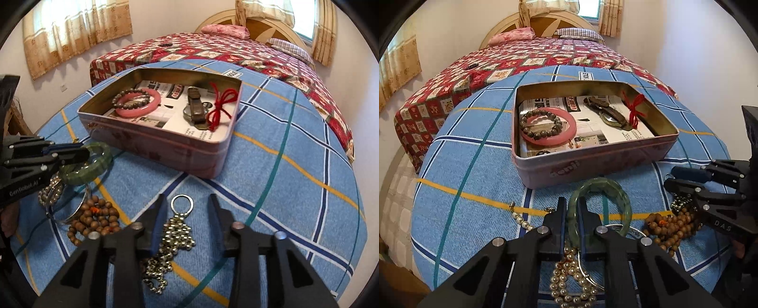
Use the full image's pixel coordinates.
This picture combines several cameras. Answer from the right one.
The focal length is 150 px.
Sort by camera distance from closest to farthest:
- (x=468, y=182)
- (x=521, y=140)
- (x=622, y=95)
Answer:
1. (x=468, y=182)
2. (x=521, y=140)
3. (x=622, y=95)

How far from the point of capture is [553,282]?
0.085 m

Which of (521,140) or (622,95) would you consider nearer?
(521,140)

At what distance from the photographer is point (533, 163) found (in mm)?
114

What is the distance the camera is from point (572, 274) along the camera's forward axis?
9.0 cm

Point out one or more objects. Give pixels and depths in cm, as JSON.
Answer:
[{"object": "tin", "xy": [592, 163], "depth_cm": 13.5}]

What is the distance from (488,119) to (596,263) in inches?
9.44

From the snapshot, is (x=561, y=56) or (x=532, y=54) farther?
(x=532, y=54)

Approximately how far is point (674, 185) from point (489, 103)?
317mm

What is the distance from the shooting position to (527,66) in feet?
1.338

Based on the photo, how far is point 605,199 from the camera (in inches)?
5.59

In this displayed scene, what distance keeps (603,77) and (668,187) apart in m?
0.311

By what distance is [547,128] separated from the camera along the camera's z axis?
19.9 cm

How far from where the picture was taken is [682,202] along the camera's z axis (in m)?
0.128

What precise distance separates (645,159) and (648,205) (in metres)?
0.056

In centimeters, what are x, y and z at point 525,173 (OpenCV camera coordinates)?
(-3.9, 0.9, 12.2)

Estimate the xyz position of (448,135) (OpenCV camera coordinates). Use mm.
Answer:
(-194, -44, 169)

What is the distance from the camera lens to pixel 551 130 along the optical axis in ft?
0.592
